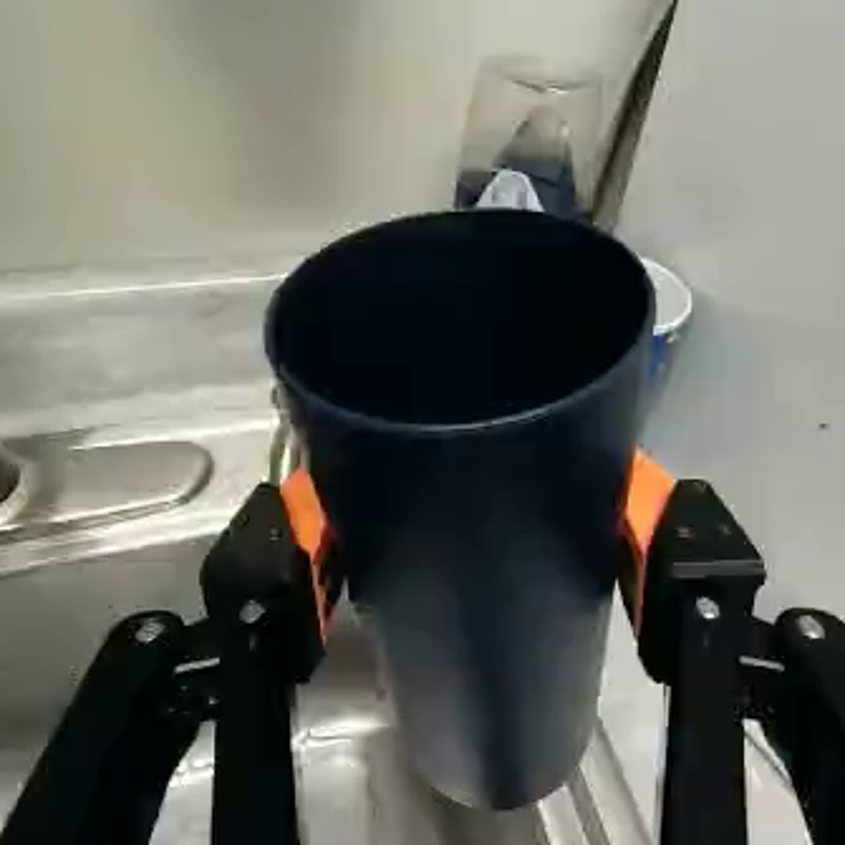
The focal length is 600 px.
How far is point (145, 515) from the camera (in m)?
0.363
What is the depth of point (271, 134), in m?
0.380
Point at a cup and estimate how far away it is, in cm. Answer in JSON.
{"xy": [460, 354], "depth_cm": 16.4}
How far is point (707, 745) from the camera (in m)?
0.097
